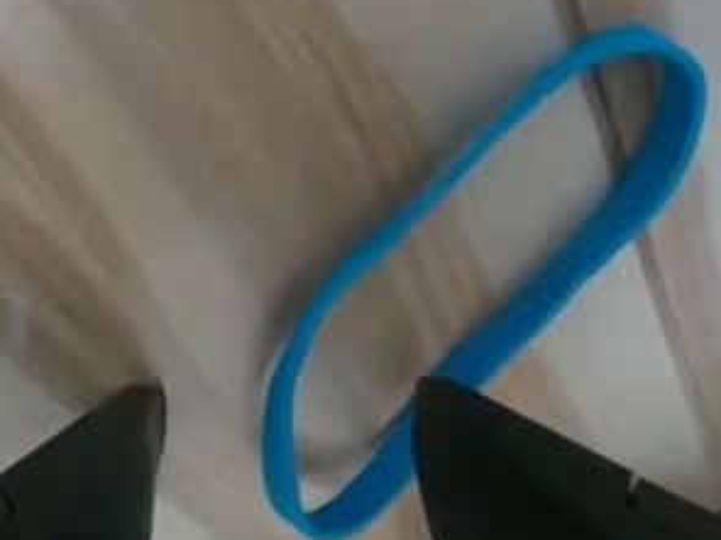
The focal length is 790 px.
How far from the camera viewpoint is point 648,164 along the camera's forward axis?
10.9cm

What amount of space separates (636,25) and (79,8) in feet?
0.208

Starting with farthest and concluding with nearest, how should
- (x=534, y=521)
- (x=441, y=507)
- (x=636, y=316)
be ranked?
(x=636, y=316) > (x=441, y=507) > (x=534, y=521)

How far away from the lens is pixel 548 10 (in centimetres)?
9.7

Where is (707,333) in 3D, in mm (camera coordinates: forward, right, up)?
(129, 51, -10)

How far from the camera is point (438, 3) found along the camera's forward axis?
92 mm

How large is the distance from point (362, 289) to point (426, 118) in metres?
0.024

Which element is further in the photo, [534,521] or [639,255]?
[639,255]

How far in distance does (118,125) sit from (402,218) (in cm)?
3.6

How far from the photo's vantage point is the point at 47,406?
0.325 ft

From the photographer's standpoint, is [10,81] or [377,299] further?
[377,299]

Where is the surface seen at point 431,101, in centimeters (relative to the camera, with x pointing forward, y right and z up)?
(9.7, 0.8, 2.0)

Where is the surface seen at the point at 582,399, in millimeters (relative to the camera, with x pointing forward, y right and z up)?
(127, 33, -20)

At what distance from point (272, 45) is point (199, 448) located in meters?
0.056

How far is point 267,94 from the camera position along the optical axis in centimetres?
9.0

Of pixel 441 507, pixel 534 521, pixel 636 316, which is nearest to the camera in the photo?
pixel 534 521

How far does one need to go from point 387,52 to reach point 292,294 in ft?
0.106

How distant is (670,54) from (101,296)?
74mm

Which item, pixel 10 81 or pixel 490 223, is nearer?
pixel 10 81

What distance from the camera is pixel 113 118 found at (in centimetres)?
8.6

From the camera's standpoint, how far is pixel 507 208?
0.108 m

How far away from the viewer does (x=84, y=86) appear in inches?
3.27

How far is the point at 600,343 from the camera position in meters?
0.123
